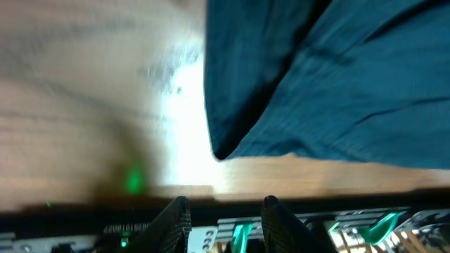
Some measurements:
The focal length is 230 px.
(1) how far to strafe and how far to raise or lower to aim at the garment @ x=327, y=73
Solution: Right by 0.071 m / up by 0.035 m.
(2) Given the gripper's current pointing direction, how far ahead of the fingertips is the garment @ x=327, y=73?
Solution: Approx. 0.091 m.
